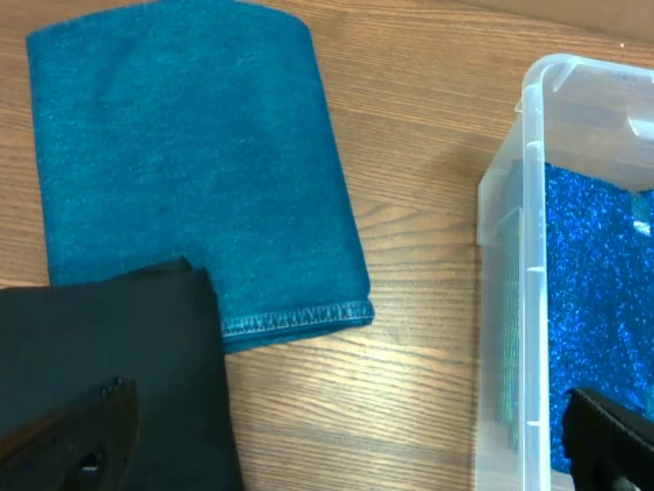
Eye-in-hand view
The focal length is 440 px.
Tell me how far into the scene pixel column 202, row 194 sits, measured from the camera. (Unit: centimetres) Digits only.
33.1
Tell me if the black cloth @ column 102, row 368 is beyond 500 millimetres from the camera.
no
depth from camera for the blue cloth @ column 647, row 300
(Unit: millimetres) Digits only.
322
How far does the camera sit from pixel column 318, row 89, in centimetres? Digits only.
38.1
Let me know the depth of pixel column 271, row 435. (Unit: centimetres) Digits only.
32.8
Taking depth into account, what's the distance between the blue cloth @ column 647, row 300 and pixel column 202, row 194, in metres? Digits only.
0.346
